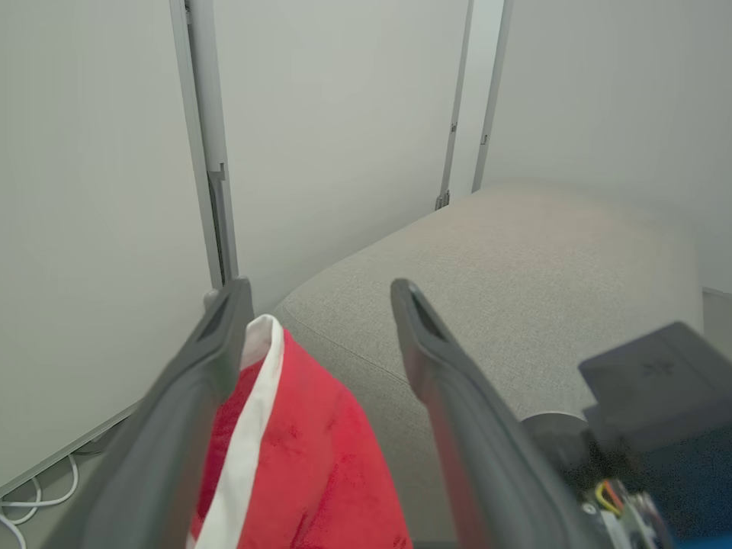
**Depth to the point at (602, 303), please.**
About 55.3 centimeters.

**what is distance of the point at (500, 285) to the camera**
About 58.0 centimeters.

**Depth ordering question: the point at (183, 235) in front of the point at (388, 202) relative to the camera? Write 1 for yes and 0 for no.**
1

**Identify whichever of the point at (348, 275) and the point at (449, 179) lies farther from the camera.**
The point at (449, 179).

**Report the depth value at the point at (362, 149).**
About 103.9 centimeters.

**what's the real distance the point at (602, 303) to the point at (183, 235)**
About 69.8 centimeters.

